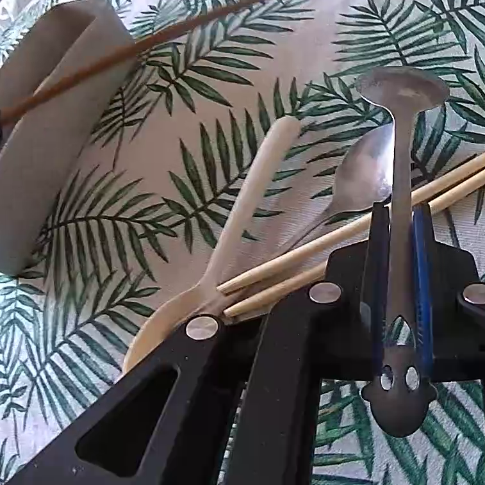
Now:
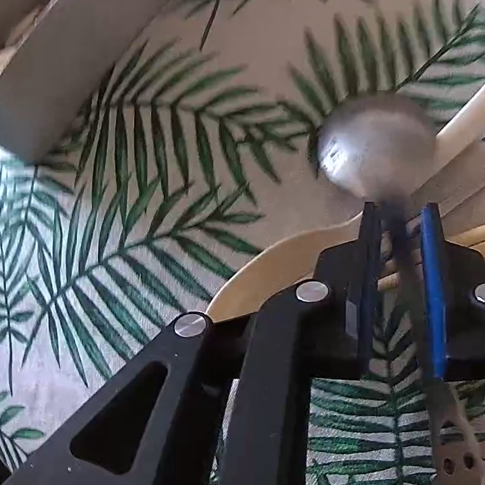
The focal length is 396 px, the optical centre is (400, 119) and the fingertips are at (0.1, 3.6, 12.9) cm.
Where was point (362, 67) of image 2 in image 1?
[219, 161]
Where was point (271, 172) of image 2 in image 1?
[162, 254]
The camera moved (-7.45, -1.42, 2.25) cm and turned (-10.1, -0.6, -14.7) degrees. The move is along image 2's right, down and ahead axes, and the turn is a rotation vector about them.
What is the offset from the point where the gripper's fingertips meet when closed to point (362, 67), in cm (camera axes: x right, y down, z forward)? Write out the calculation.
Match in image 1: (219, 161)
Lens distortion: too large to triangulate
Estimated depth ~ 16.8 cm
Right of the camera = (x - centre x) * depth / focal length = (362 - 400) * 16.8 / 396 = -1.6 cm
Down from the camera = (y - centre y) * depth / focal length = (67 - 119) * 16.8 / 396 = -2.2 cm
Offset = (right, down, depth) - fingertips = (-1.6, -2.2, 16.8) - (0.1, 3.6, 12.9) = (-1.7, -5.8, 3.9) cm
If I closed now, would that point be between the fingertips? no
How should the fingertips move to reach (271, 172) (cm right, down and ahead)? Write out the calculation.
Match in image 1: (162, 254)
Lens distortion: too large to triangulate
Estimated depth ~ 14.4 cm
Right of the camera ~ -4.9 cm
Down from the camera ~ 2.0 cm
Offset = (right, down, depth) - fingertips = (-4.9, 2.0, 14.4) - (0.1, 3.6, 12.9) = (-5.0, -1.6, 1.5) cm
If I closed now, would that point be between the fingertips? no
